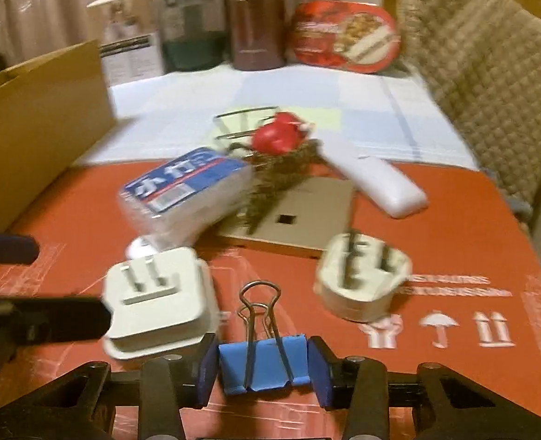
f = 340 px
**Question:** Check whether the distance from the camera to the red mat at (496, 227) exceeds 40 cm. Yes or no?
**Answer:** no

**Question:** Of the spot at pixel (82, 167) and the spot at pixel (268, 135), which lies nearer to the camera?
**Answer:** The spot at pixel (268, 135) is closest.

**Question:** Give the depth of the spot at pixel (512, 123) relative to the camera.
**Answer:** That's 60.7 cm.

